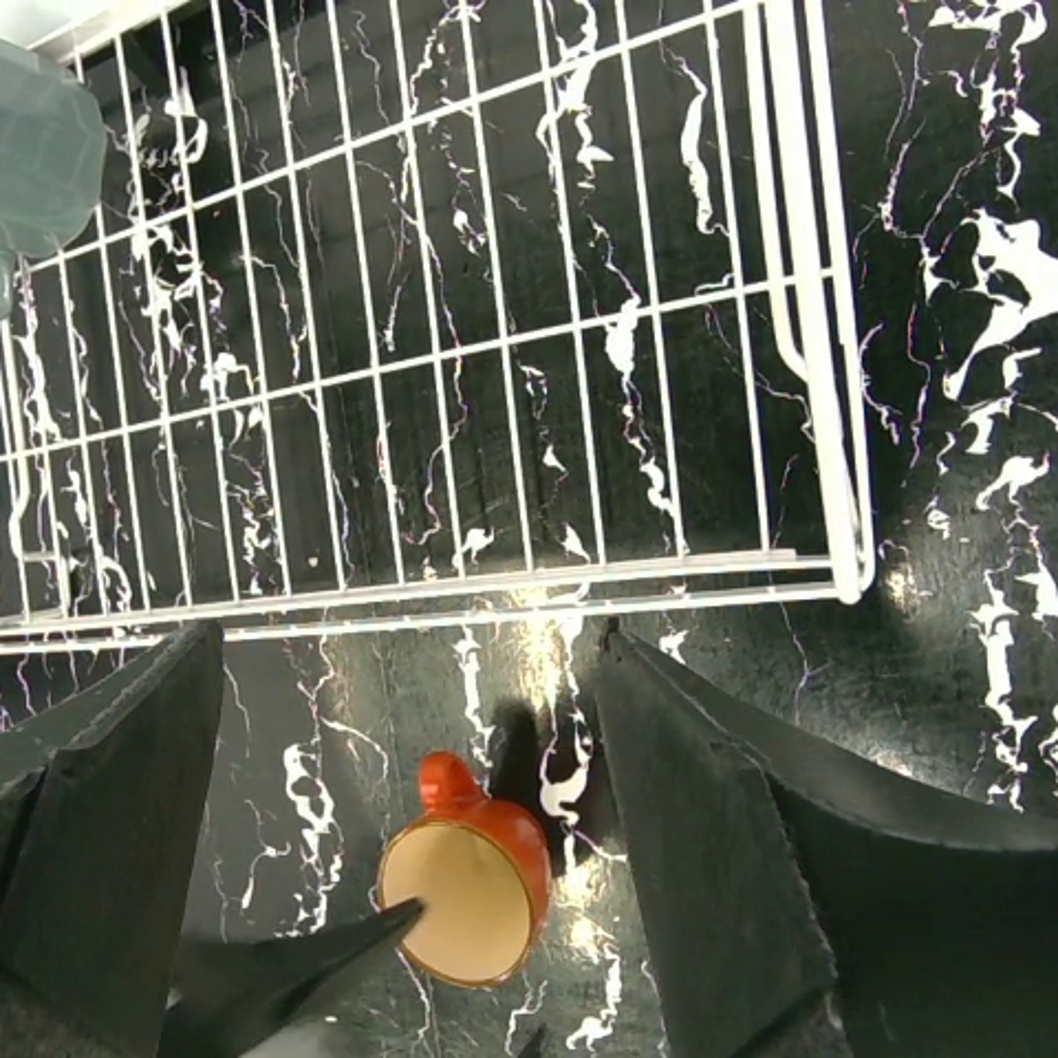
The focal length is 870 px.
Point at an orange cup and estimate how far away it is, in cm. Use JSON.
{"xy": [472, 858], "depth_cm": 31.4}
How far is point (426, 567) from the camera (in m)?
0.374
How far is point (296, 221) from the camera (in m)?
0.387
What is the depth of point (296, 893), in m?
0.424
